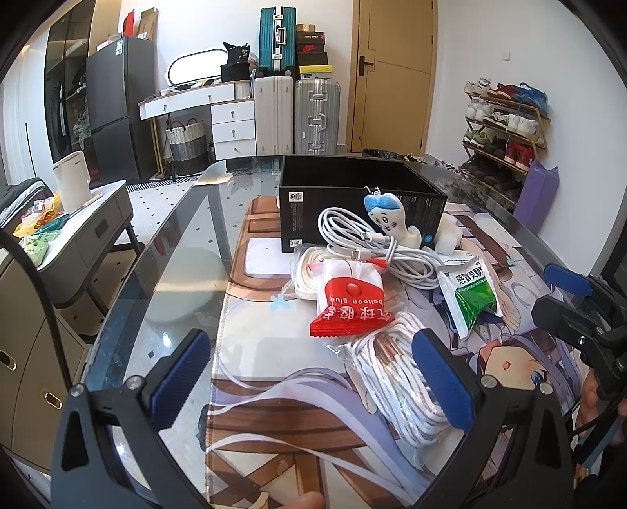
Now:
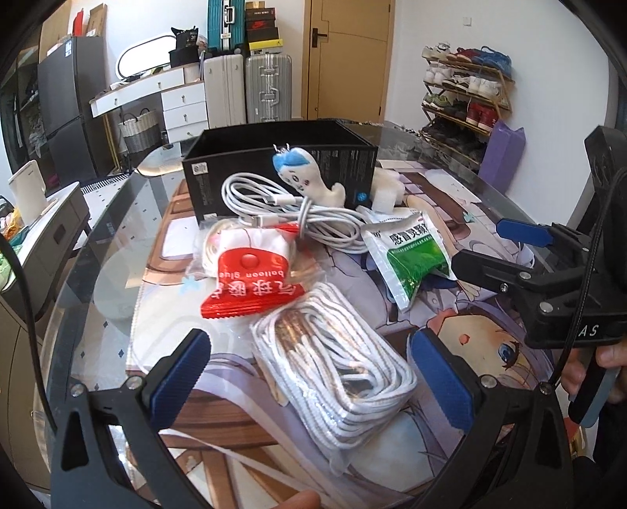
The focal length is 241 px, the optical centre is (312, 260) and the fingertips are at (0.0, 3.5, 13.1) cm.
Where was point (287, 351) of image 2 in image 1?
[384, 367]
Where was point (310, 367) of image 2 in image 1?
[403, 380]
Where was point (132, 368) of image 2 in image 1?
[219, 377]
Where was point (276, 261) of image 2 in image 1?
[375, 292]
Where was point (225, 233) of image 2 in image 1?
[328, 262]
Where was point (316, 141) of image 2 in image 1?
[396, 186]
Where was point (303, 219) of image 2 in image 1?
[390, 257]
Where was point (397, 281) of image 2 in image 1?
[461, 315]
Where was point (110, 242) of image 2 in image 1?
[174, 247]
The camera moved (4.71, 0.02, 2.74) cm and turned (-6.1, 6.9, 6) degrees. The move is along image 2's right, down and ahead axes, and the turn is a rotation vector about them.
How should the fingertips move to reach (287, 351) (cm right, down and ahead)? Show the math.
In image 1: (384, 367)
Lens distortion: too large to triangulate
Estimated depth ≈ 12.0 cm
Right of the camera ≈ -1.3 cm
Down from the camera ≈ 4.8 cm
Offset = (right, down, depth) - fingertips = (-1.3, 4.8, 12.0) - (0.0, 3.5, 13.1) = (-1.3, 1.3, -1.1) cm
Between the fingers? yes
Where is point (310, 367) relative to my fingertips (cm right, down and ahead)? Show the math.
In image 1: (403, 380)
Lens distortion: too large to triangulate
Estimated depth ≈ 11.2 cm
Right of the camera ≈ -0.1 cm
Down from the camera ≈ 5.4 cm
Offset = (right, down, depth) - fingertips = (-0.1, 5.4, 11.2) - (0.0, 3.5, 13.1) = (-0.1, 1.9, -1.9) cm
Between the fingers? maybe
